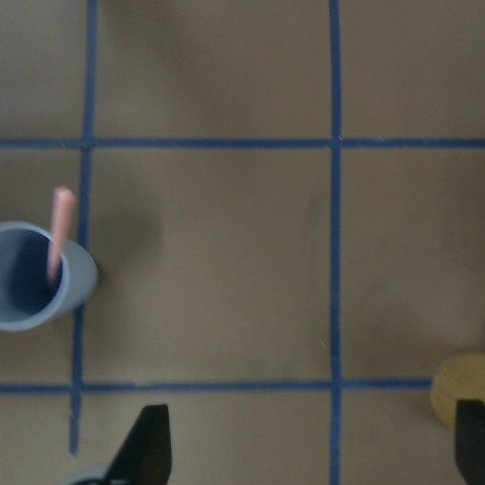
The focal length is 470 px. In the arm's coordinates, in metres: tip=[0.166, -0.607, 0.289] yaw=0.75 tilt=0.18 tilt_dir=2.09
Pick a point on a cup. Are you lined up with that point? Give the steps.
Cup: at (6, 292)
Where the gripper would land: (277, 322)
Offset right in the image ~ -0.228 m
Offset up in the image ~ 0.036 m
Image right, in the arm's axes = (cos(yaw), sin(yaw)) = (cos(0.75), sin(0.75)) = (0.732, 0.682)
Image up, in the arm's axes = (-sin(yaw), cos(yaw)) = (-0.682, 0.732)
Move = offset right * image right + offset up * image up = -0.228 * (0.732, 0.682) + 0.036 * (-0.682, 0.732) = (-0.191, -0.129) m
Goal = tip + move = (0.166, -0.607) + (-0.191, -0.129) = (-0.025, -0.736) m
Length of the move = sqrt((-0.191)**2 + (-0.129)**2) = 0.230 m
Lined up (within 0.02 m)? 0.230 >= 0.02, so no
